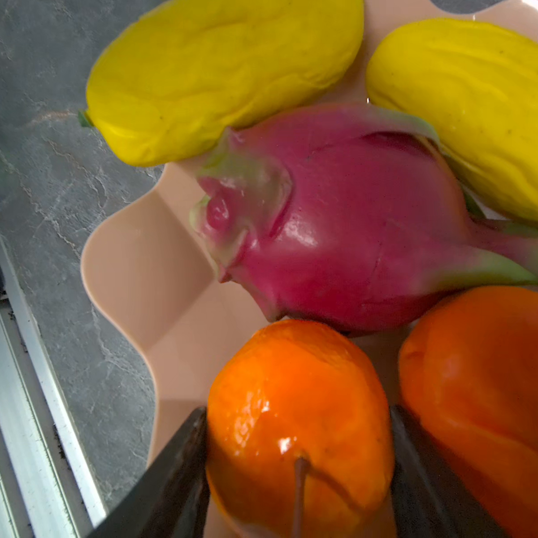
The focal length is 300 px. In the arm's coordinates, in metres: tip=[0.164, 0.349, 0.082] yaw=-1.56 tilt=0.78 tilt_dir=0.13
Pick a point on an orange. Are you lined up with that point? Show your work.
Orange: at (297, 396)
Going straight down, the gripper lands at: (297, 428)
Error right in the image ≈ 0.002 m
Error up in the image ≈ 0.010 m
Image right, in the arm's axes = (cos(yaw), sin(yaw)) = (cos(-1.56), sin(-1.56)) = (0.011, -1.000)
Image up, in the arm's axes = (-sin(yaw), cos(yaw)) = (1.000, 0.011)
Move = error right × image right + error up × image up = 0.002 × (0.011, -1.000) + 0.010 × (1.000, 0.011) = (0.010, -0.002) m
New position = tip + move = (0.164, 0.349) + (0.010, -0.002) = (0.174, 0.347) m
Distance to move = √(0.010² + (-0.002)²) = 0.010 m
Lined up (within 0.02 m)? 0.010 < 0.02, so yes
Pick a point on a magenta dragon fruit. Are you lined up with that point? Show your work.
Magenta dragon fruit: at (332, 221)
Going straight down, the gripper lands at: (297, 428)
Error right in the image ≈ 0.014 m
Error up in the image ≈ 0.057 m
Image right, in the arm's axes = (cos(yaw), sin(yaw)) = (cos(-1.56), sin(-1.56)) = (0.011, -1.000)
Image up, in the arm's axes = (-sin(yaw), cos(yaw)) = (1.000, 0.011)
Move = error right × image right + error up × image up = 0.014 × (0.011, -1.000) + 0.057 × (1.000, 0.011) = (0.057, -0.013) m
New position = tip + move = (0.164, 0.349) + (0.057, -0.013) = (0.221, 0.336) m
Distance to move = √(0.057² + (-0.013)²) = 0.058 m
Lined up (within 0.02 m)? 0.058 ≥ 0.02, so no
